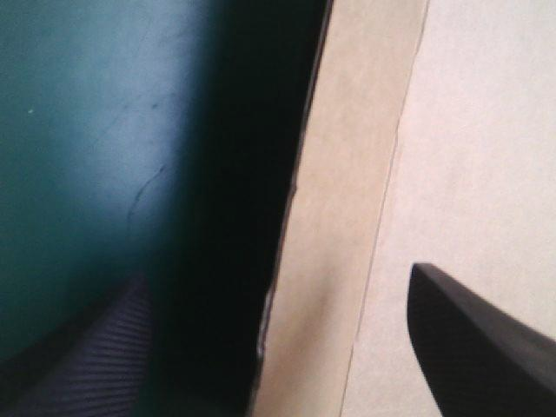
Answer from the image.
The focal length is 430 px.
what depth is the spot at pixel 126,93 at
Estimated at 13.6cm.
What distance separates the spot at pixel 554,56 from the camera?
23.9cm from the camera.
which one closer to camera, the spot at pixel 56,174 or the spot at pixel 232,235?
Going with the spot at pixel 56,174.
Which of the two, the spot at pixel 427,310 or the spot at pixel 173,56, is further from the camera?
The spot at pixel 173,56, by depth.
